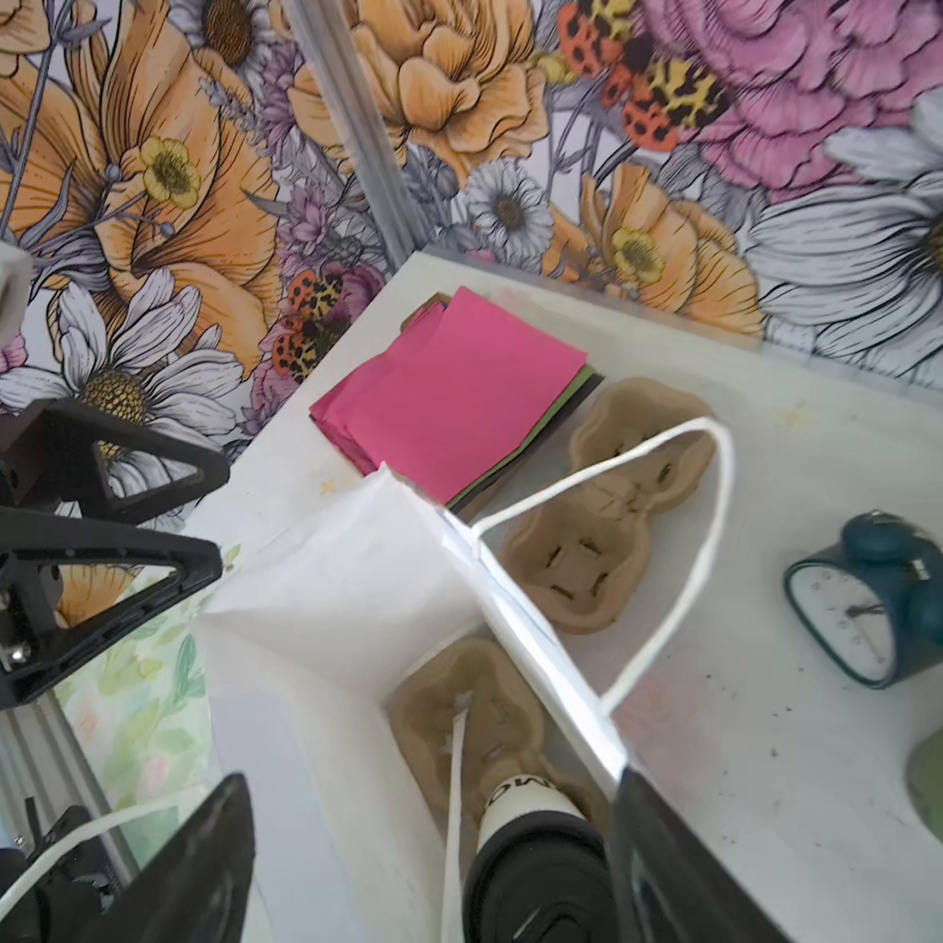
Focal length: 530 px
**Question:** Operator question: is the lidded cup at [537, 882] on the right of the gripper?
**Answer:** Yes

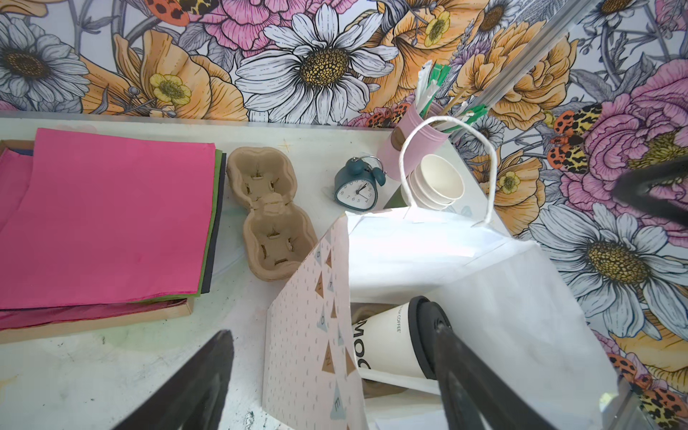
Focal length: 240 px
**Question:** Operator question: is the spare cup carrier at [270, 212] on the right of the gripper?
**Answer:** No

